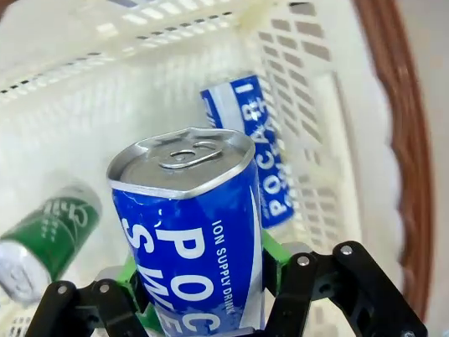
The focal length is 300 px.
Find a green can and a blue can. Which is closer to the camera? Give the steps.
Green can: at (46, 240), depth ≈ 18.5 cm
Blue can: at (193, 228), depth ≈ 9.2 cm
Depths: 9.2 < 18.5
Closer: blue can
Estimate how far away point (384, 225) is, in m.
0.116
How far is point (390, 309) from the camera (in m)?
0.069
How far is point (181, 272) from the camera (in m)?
0.099
